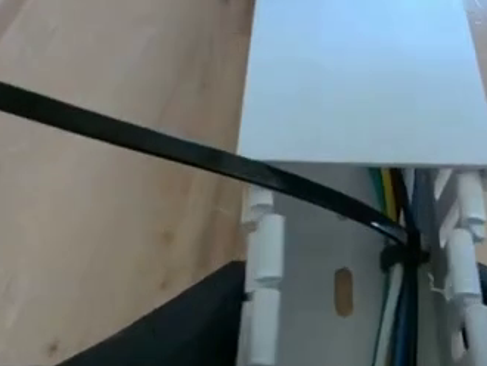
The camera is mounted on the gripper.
fingers-to-black ziptie at (332, 201) vertical offset, tool frame (millimetres; use signs: + is up):
23
the black ziptie at (332, 201) lateral offset relative to the gripper (millimetres; count right as positive):
-4
